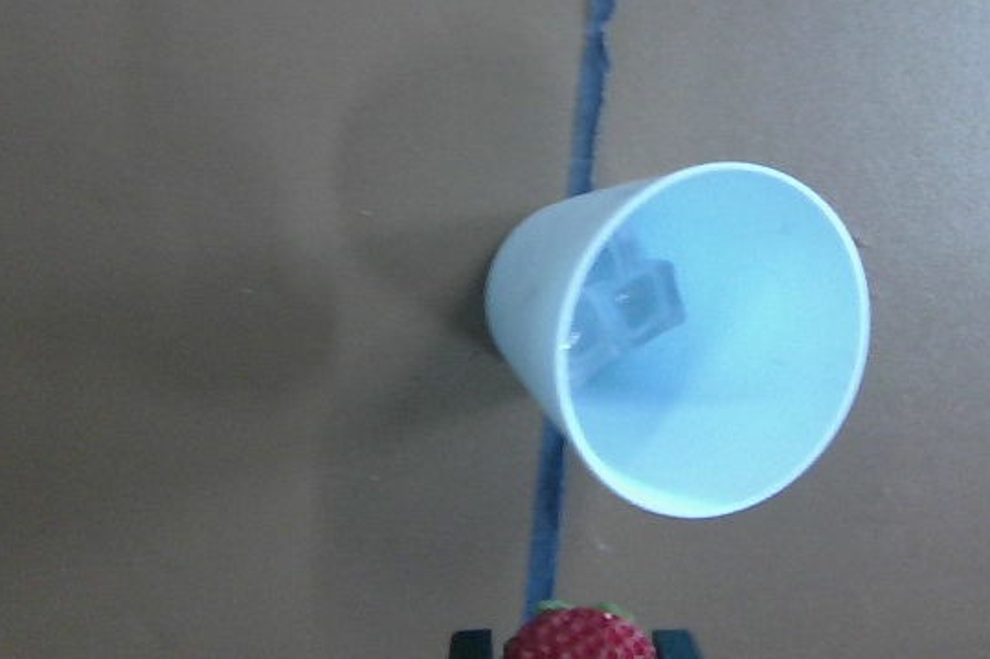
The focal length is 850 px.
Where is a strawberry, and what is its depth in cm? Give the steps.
Position in the image: (562, 632)
Endpoints: (520, 630), (641, 630)
Span in pixels = 641 - 520 = 121 px
Physical span ≈ 2.1 cm
Depth = focal length * physical span / span in pixels = 850 * 2.1 / 121 = 14.8 cm
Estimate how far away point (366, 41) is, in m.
0.238
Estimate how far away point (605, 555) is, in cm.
27.0
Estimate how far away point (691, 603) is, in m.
0.281
